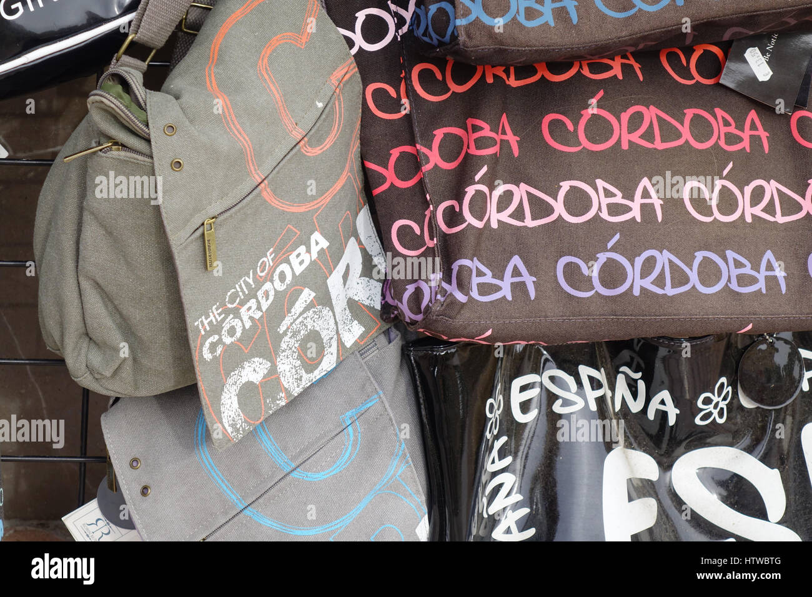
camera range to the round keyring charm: 819 mm.
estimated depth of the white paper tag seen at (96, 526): 786 mm.
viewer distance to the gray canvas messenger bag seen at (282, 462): 762 mm.
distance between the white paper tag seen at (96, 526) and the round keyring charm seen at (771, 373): 611 mm.
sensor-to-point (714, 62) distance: 778 mm.
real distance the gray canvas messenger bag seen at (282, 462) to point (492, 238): 257 mm.
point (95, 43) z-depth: 699 mm.
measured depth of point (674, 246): 755 mm.
